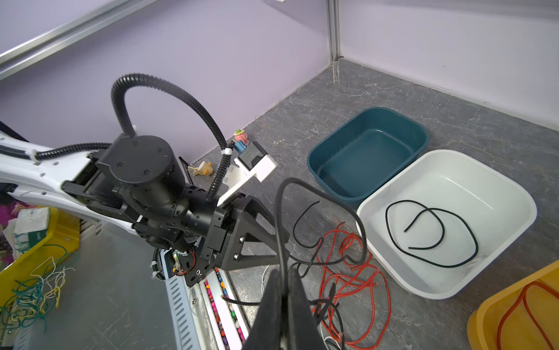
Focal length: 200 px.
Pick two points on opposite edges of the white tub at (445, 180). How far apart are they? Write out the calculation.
Physical size ~ 24.8 cm
Edge pixels: (386, 269), (494, 170)
Size in pixels = sqrt((494 - 386)**2 + (269 - 170)**2) = 147 px
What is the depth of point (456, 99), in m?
0.517
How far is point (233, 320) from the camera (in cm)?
37.5
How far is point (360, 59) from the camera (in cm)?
75.3
